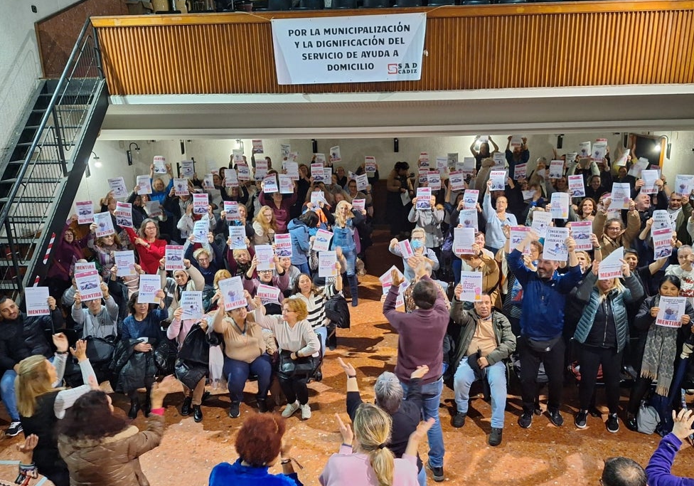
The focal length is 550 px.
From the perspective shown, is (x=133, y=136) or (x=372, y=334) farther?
(x=133, y=136)

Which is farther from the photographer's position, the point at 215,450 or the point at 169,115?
the point at 169,115

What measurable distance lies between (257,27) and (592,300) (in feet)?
20.5

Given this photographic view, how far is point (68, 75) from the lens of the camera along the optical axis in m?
8.45

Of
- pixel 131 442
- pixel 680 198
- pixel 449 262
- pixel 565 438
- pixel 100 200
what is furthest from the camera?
pixel 100 200

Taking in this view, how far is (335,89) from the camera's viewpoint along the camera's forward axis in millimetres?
8393

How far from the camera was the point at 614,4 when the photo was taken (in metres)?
7.65

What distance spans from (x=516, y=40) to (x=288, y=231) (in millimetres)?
4350

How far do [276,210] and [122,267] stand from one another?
289 cm

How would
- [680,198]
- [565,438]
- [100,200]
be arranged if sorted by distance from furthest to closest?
[100,200]
[680,198]
[565,438]

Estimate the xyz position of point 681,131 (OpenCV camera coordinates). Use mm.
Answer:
(5863, -1943, 9409)

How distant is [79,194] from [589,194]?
8.71 metres

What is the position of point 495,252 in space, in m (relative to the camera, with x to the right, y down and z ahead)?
(2.03, 0.14, 7.40)

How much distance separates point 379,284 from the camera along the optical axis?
9.20m

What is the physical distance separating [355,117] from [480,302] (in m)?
4.98

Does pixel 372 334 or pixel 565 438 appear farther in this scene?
pixel 372 334

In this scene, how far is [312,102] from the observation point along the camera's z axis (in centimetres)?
853

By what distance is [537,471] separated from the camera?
452 cm

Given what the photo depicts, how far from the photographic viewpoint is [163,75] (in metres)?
8.65

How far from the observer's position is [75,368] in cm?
556

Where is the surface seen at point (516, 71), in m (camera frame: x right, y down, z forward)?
(2.53, -2.55, 8.11)

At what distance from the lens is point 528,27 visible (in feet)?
26.0

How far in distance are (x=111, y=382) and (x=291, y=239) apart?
2.57 metres
